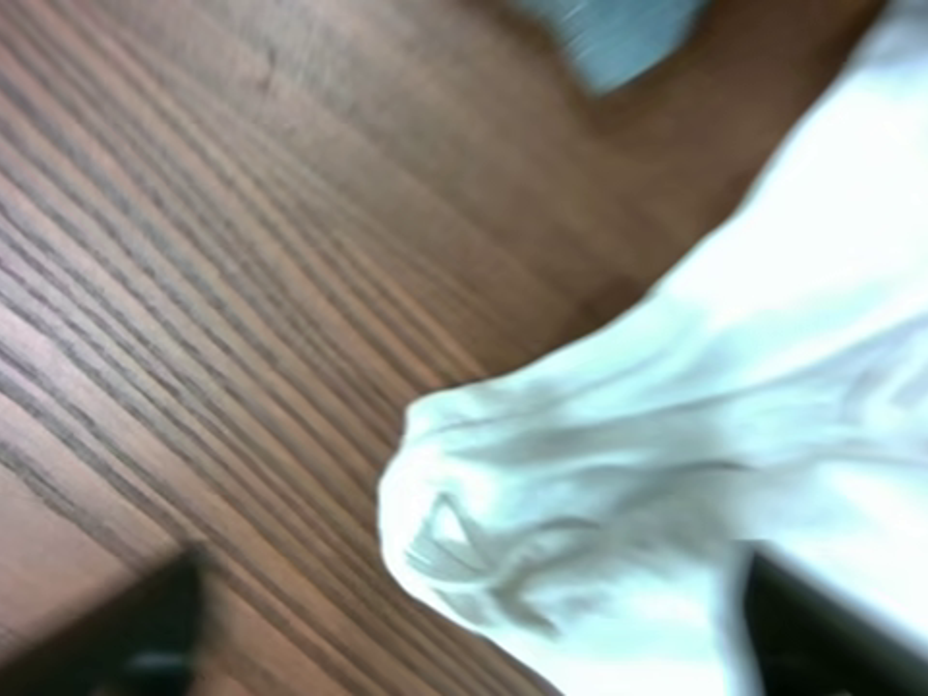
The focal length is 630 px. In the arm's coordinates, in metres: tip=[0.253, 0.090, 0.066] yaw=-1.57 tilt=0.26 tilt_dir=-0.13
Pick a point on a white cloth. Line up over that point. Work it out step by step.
White cloth: pixel (830, 405)
Going straight down, the gripper lands at: (463, 416)
Gap right in the image: about 0.101 m
Gap up in the image: about 0.004 m
Image right, in the arm's axes = (cos(yaw), sin(yaw)) = (cos(-1.57), sin(-1.57)) = (0.001, -1.000)
Image up, in the arm's axes = (-sin(yaw), cos(yaw)) = (1.000, 0.001)
Move = gap right * image right + gap up * image up = 0.101 * (0.001, -1.000) + 0.004 * (1.000, 0.001) = (0.004, -0.101) m
Target = tip + move = (0.253, 0.090) + (0.004, -0.101) = (0.257, -0.011) m
Distance to move = sqrt(0.004^2 + (-0.101)^2) = 0.101 m
Lined up before the move (within 0.02 m)? 0.101 >= 0.02, so no
